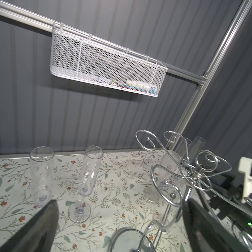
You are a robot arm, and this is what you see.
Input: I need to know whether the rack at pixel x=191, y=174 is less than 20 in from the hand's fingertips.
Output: yes
